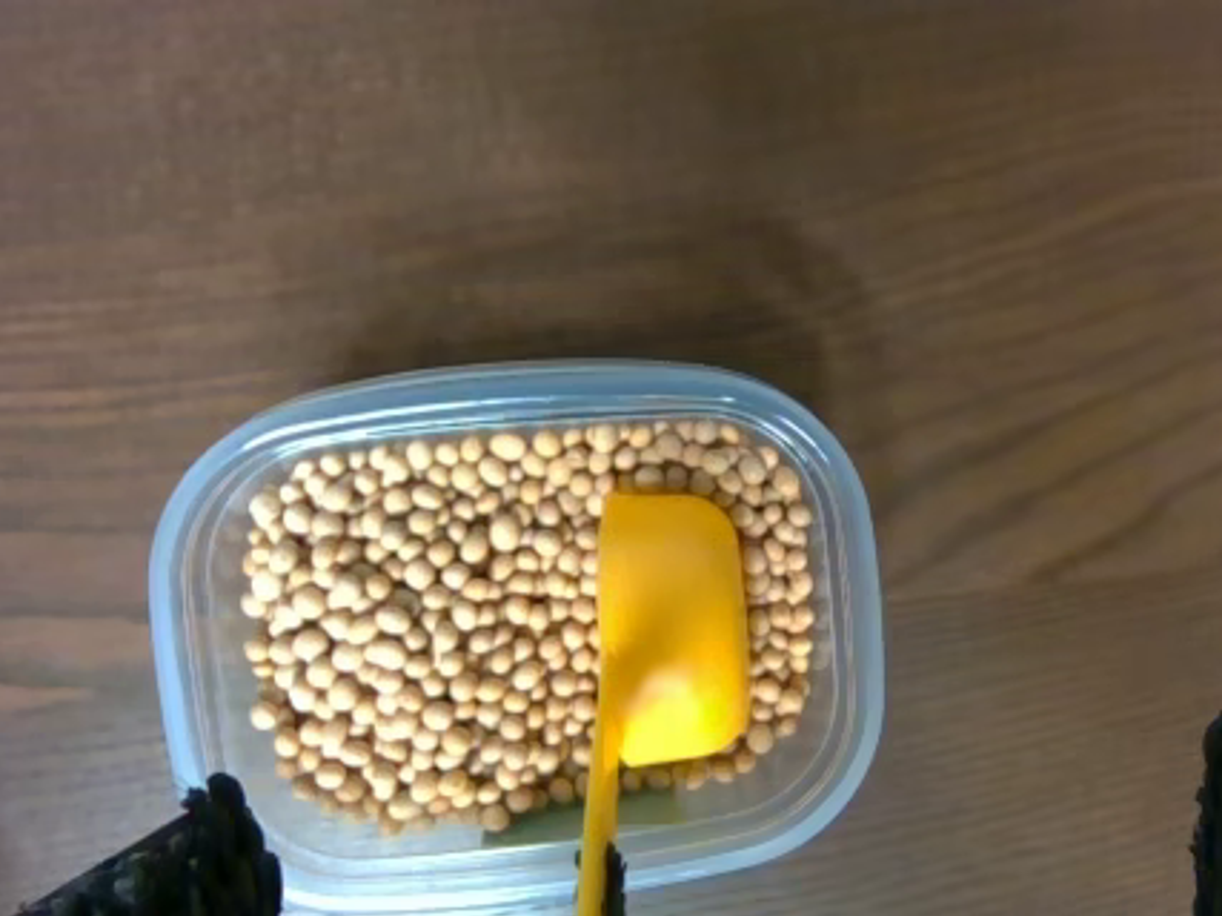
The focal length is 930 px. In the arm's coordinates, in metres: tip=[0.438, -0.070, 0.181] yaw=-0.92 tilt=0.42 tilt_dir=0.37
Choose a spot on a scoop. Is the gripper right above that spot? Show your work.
Scoop: pixel (668, 573)
Where the gripper would land: (639, 655)
Offset right in the image ~ 0.006 m
Offset up in the image ~ 0.018 m
Image right, in the arm's axes = (cos(yaw), sin(yaw)) = (cos(-0.92), sin(-0.92)) = (0.606, -0.796)
Image up, in the arm's axes = (-sin(yaw), cos(yaw)) = (0.796, 0.606)
Move = offset right * image right + offset up * image up = 0.006 * (0.606, -0.796) + 0.018 * (0.796, 0.606) = (0.018, 0.006) m
Target = tip + move = (0.438, -0.070) + (0.018, 0.006) = (0.456, -0.064) m
Distance to move = sqrt(0.018**2 + 0.006**2) = 0.019 m
Lined up (within 0.02 m)? 0.019 < 0.02, so yes
